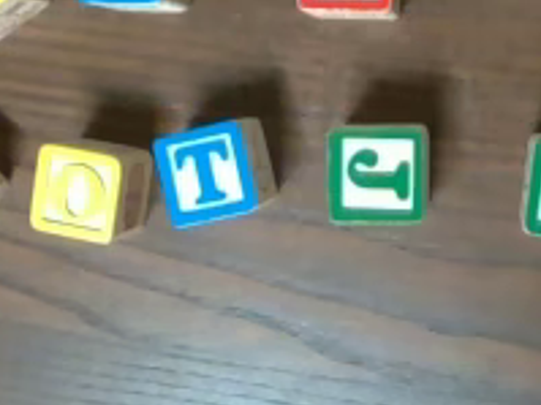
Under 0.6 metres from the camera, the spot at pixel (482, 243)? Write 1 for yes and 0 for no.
1
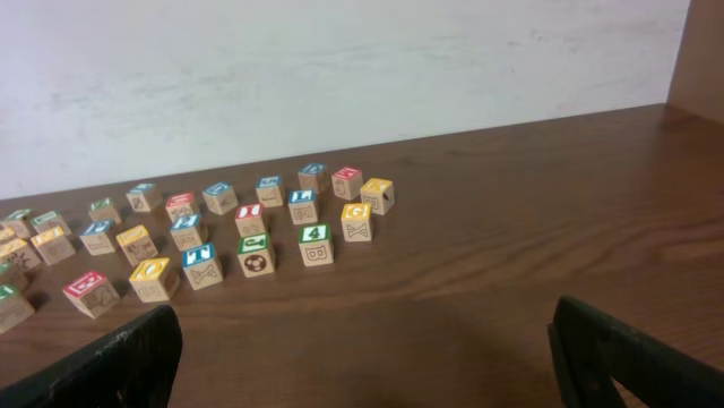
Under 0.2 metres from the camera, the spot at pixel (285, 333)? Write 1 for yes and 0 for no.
0
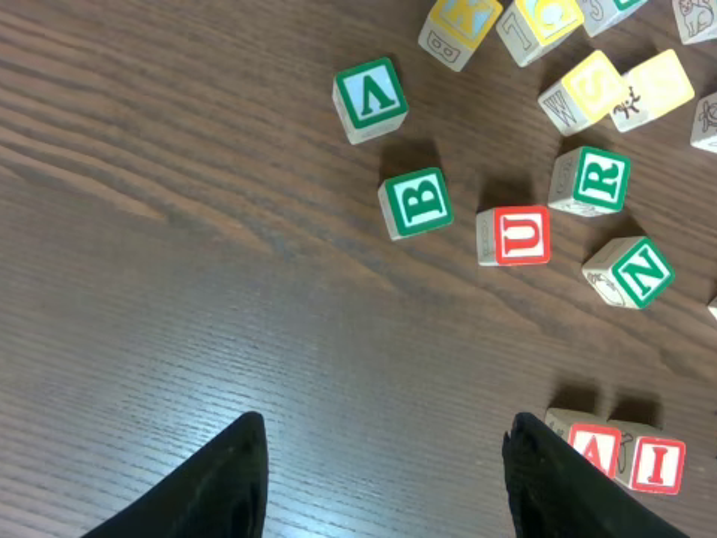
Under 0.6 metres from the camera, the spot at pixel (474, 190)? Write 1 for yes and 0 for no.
1
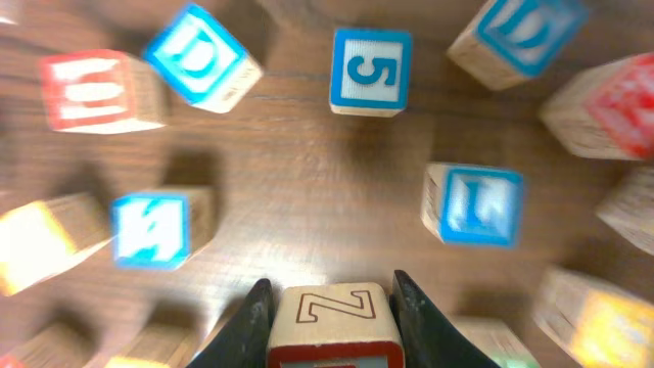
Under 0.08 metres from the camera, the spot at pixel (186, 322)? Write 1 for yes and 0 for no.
0
